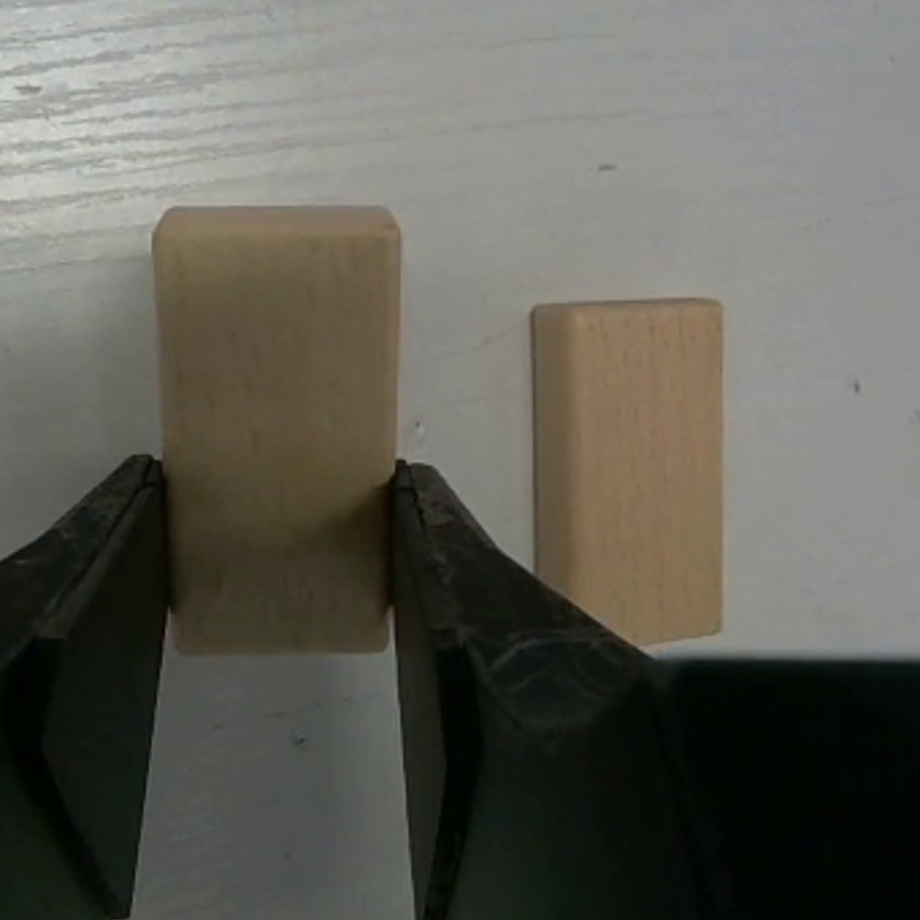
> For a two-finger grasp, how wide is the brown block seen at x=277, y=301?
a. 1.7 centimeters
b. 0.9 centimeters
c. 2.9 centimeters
c
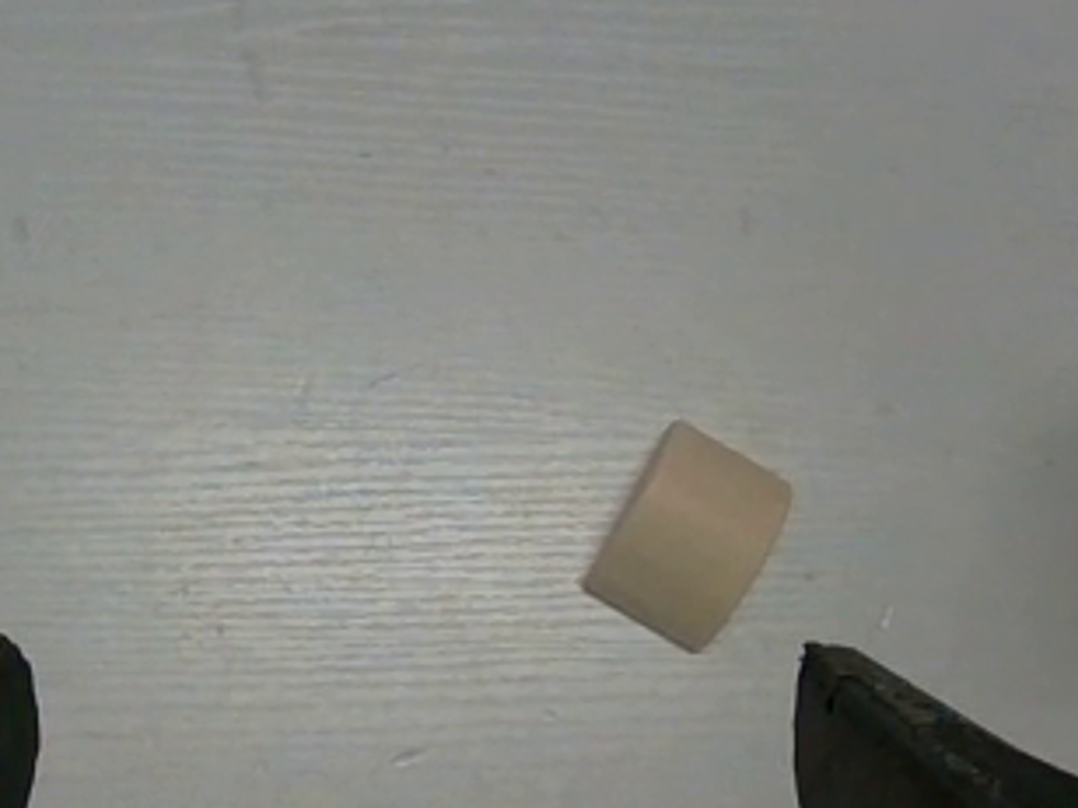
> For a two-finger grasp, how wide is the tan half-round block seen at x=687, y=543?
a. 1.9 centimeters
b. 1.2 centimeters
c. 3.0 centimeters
c
